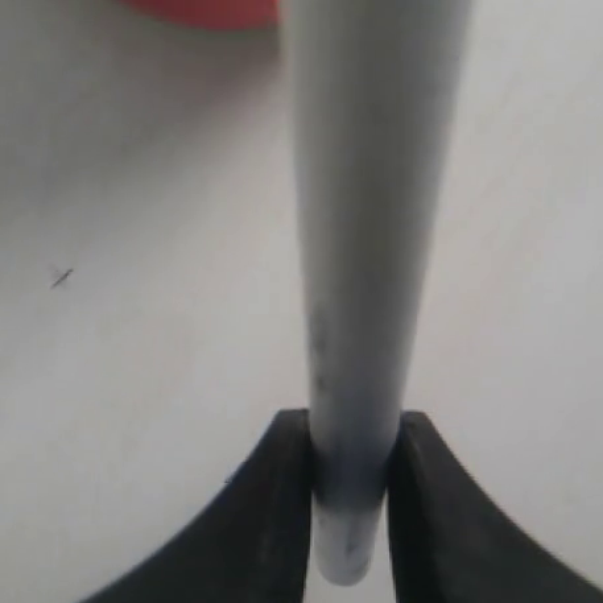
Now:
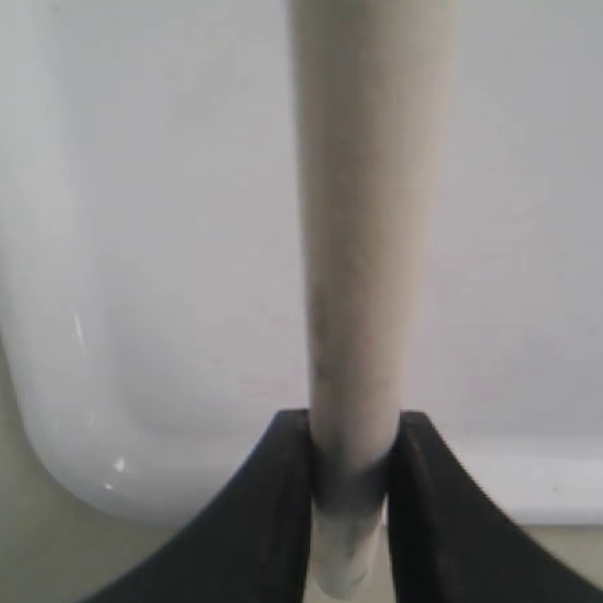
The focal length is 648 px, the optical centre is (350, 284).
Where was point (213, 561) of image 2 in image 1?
on the gripper
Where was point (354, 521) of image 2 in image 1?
moved
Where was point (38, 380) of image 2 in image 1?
out of view
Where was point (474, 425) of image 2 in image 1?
out of view
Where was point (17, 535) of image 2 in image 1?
out of view
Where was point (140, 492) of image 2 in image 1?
out of view
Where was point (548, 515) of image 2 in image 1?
out of view
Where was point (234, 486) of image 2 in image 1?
on the gripper
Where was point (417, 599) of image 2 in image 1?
on the gripper
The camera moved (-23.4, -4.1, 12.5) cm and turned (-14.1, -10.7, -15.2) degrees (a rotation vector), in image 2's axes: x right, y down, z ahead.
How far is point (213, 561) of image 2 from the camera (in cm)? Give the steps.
In image 1: it moves with the camera, so can't triangulate
Estimated depth ≈ 7.0 cm
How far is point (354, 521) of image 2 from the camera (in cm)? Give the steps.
In image 1: it moved, so can't triangulate
Estimated depth ≈ 11.2 cm
